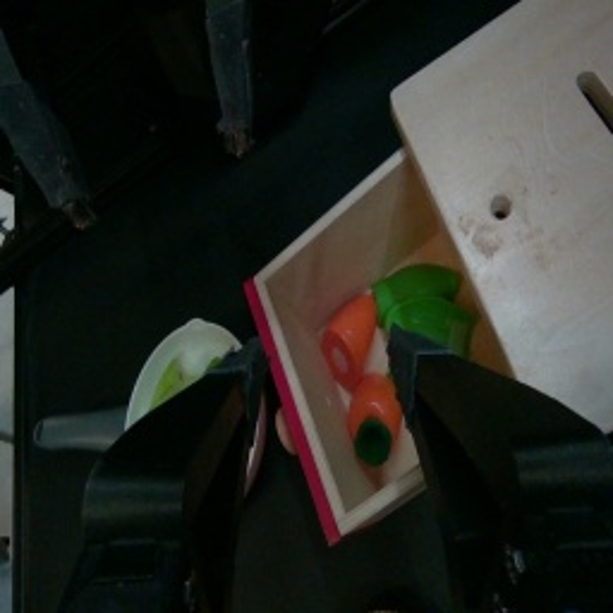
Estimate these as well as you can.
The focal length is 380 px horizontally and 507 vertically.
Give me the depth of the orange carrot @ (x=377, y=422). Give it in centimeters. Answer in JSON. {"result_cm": 21.4}
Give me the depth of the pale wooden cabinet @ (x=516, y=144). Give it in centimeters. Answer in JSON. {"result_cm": 16.4}
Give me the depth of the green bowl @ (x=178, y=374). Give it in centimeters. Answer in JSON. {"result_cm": 29.0}
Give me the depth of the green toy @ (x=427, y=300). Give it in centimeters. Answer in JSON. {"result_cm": 24.3}
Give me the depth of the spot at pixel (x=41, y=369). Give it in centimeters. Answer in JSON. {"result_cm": 37.9}
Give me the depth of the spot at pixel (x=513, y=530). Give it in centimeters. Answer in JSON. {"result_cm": 7.4}
